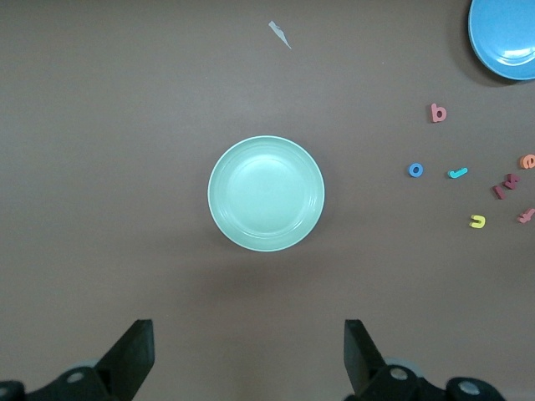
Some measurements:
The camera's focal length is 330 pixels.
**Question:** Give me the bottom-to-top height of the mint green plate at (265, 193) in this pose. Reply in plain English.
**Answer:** Its top is 0.021 m up.

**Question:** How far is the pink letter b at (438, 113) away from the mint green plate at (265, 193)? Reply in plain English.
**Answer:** Approximately 0.336 m.

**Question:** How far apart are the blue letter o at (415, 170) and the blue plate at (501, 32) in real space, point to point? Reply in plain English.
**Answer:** Roughly 0.270 m in a straight line.

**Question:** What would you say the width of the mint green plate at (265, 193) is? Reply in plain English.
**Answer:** About 0.197 m across.

